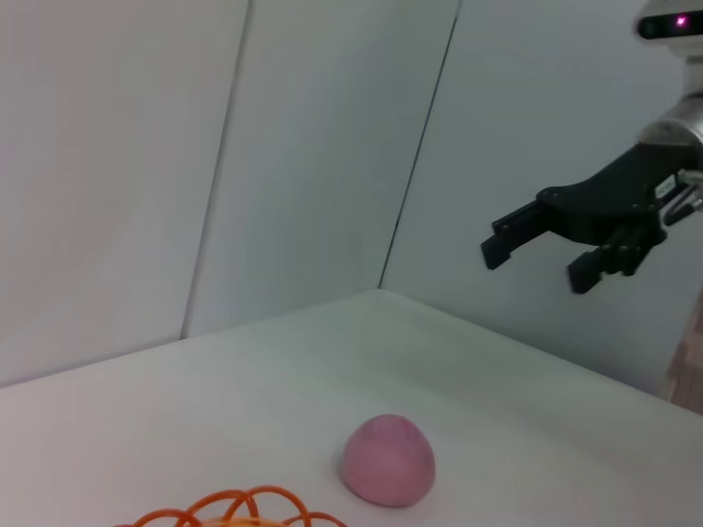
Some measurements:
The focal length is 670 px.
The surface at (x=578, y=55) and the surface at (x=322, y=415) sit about 55 cm from each other.
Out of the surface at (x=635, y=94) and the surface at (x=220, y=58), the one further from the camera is the surface at (x=635, y=94).
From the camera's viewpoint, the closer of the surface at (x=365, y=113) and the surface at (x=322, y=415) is the surface at (x=322, y=415).
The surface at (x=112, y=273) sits 52 cm from the camera.
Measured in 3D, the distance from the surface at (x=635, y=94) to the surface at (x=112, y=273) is 62 cm.
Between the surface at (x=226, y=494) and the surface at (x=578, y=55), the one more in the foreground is the surface at (x=226, y=494).
